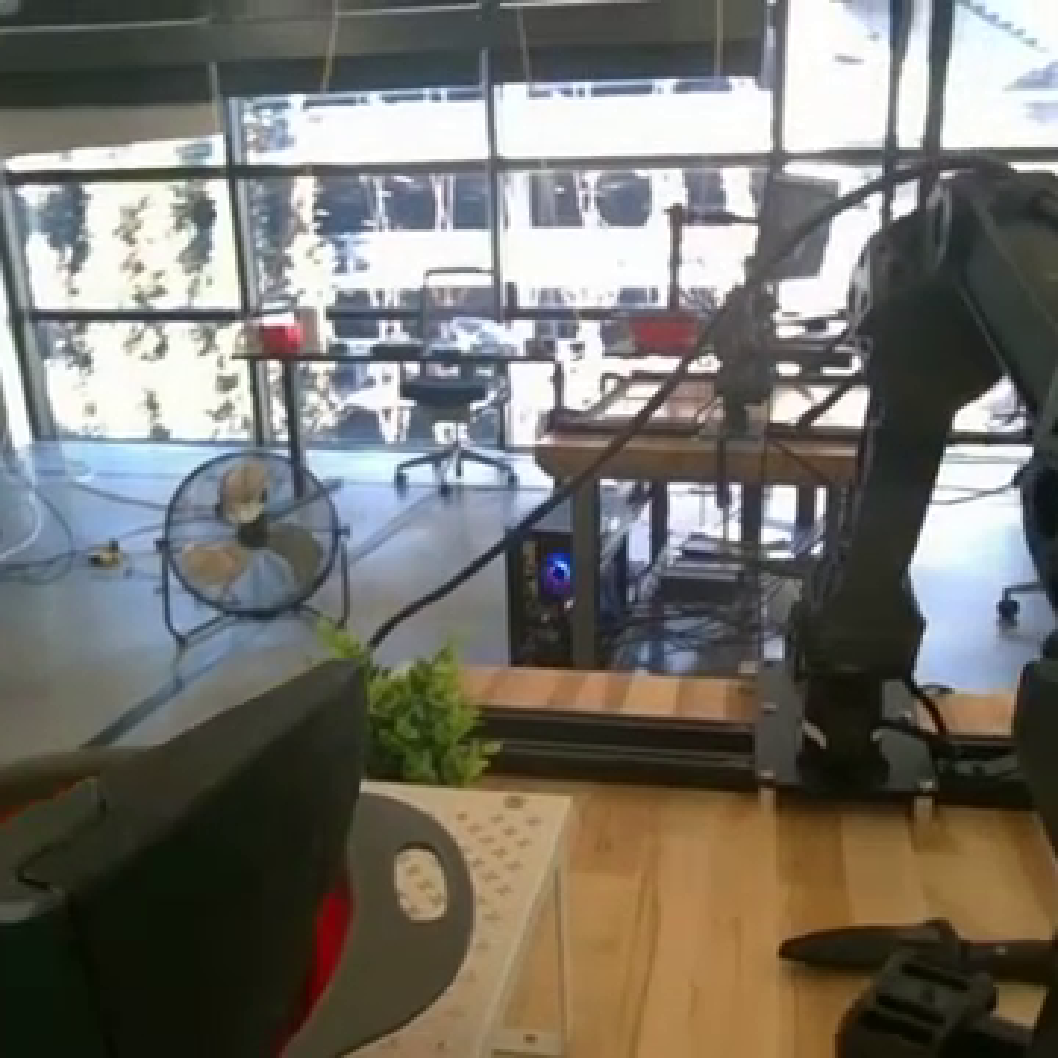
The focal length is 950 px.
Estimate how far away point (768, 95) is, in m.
4.171
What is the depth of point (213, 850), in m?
0.072
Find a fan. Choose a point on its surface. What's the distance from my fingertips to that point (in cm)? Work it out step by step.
Where the fingertips would meet: at (711, 704), depth ~ 11.0 cm
Fan: at (254, 530), depth ~ 313.3 cm
Forward = object depth - fingertip depth = 313.3 - 11.0 = 302.3 cm
Right of the fingertips ~ -122.7 cm
Down from the fingertips ~ -4.4 cm
Distance = sqrt(forward**2 + right**2 + down**2) = sqrt(302.3**2 + (-122.7)**2 + (-4.4)**2) = 326.3 cm
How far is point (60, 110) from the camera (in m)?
4.657
